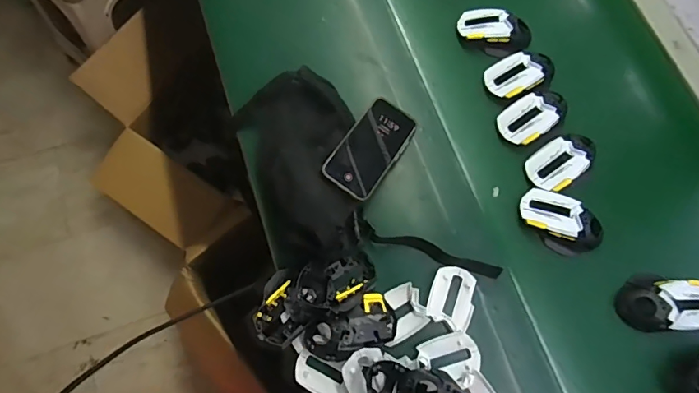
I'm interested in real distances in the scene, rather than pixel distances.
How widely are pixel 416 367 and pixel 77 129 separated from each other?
1.284 m

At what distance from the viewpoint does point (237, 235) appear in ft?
3.269

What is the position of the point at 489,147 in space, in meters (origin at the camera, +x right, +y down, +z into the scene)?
(0.210, -0.075, 0.715)

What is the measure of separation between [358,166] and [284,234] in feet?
0.455

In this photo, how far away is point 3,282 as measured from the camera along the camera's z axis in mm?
1263

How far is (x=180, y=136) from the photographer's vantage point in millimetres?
1373

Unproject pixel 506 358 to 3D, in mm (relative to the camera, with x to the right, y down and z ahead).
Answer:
(204, 209, 632)

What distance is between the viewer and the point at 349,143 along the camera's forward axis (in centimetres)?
66.7

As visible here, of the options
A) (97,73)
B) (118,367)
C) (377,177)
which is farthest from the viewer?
(118,367)

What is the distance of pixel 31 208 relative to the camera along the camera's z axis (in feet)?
4.371

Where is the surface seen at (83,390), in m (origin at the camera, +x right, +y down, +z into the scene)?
(-0.715, 0.521, 1.269)

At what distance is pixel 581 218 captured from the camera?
654 mm

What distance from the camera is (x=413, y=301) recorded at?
2.059ft

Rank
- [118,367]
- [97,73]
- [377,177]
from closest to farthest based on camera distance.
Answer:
1. [377,177]
2. [97,73]
3. [118,367]

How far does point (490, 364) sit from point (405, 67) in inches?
17.34

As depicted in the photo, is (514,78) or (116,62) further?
(116,62)

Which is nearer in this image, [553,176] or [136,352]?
[553,176]

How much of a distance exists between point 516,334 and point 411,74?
0.398m

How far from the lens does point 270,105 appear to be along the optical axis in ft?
2.216

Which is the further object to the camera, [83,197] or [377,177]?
[83,197]

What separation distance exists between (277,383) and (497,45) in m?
0.794

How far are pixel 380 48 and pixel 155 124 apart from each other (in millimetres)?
863

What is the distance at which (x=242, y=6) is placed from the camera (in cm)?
76.4
